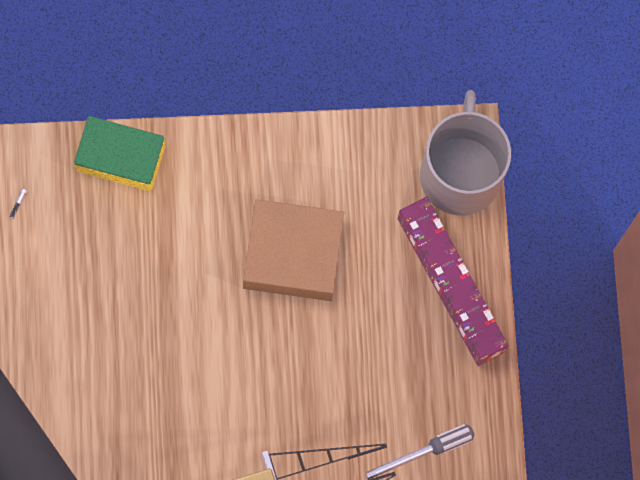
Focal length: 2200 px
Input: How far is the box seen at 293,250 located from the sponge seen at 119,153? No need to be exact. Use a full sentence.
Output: Going straight from the box seen at 293,250 to the sponge seen at 119,153 covers 0.2 m.
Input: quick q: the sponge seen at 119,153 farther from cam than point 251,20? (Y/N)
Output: N
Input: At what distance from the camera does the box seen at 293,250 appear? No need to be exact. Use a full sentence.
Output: The estimated depth of the box seen at 293,250 from the camera is 2.4 m.
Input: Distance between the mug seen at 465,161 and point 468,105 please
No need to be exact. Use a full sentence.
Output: The actual distance between the mug seen at 465,161 and point 468,105 is close to 0.1 m.
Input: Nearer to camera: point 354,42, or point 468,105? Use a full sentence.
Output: Looking at point 354,42 and point 468,105, what sits nearer the lens is point 468,105.
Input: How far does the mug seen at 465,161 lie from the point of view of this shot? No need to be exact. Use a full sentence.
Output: From the viewpoint of this photo, the mug seen at 465,161 is 2.5 m away.
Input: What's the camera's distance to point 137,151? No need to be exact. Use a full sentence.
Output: In this image, the depth of point 137,151 is roughly 2.4 m.
